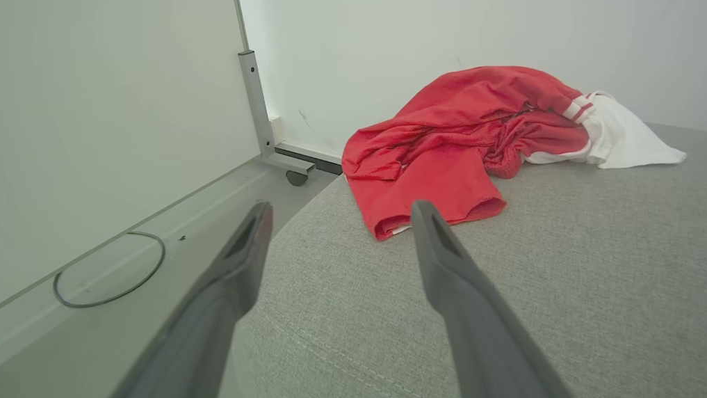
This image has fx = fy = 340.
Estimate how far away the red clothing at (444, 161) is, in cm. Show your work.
Actual size ≈ 22.8 cm
Edge pixels: (363, 215), (563, 83)
Size in pixels = √((563 − 363)² + (215 − 83)²) = 240 px
Depth = focal length × actual size / size in pixels = 340 × 22.8 / 240 = 32.3 cm
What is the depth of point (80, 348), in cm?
63.6
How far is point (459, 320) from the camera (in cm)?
7.7
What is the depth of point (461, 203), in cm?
29.9
